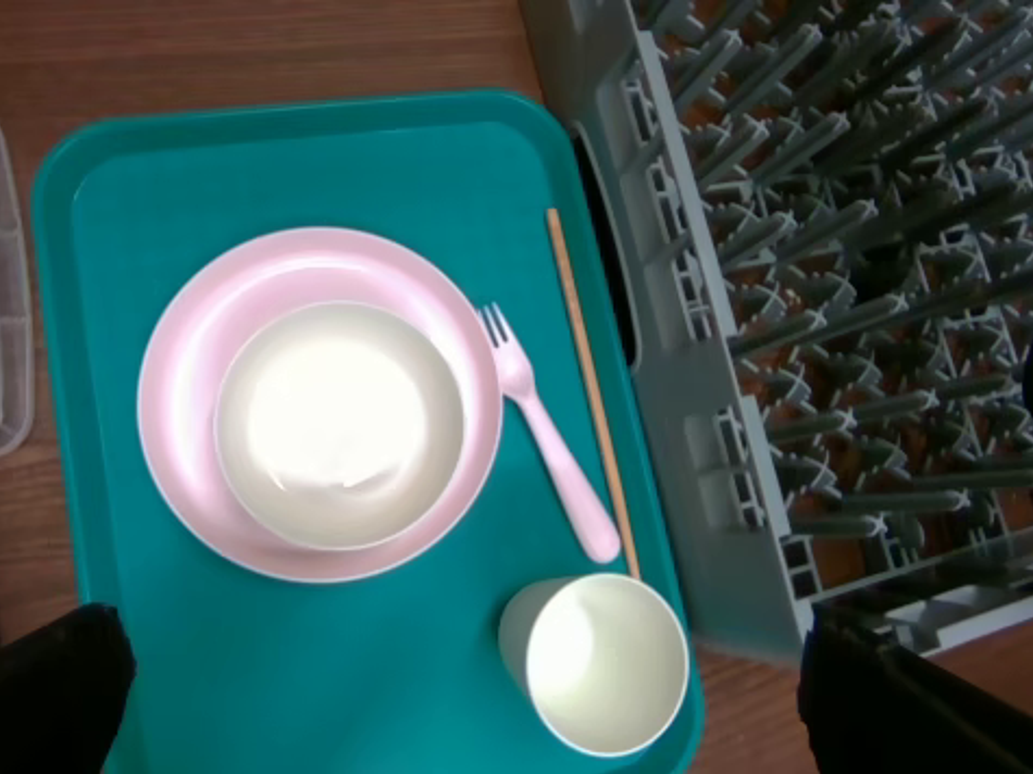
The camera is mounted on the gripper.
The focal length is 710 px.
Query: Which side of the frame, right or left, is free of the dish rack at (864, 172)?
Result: left
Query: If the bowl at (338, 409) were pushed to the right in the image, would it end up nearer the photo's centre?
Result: yes
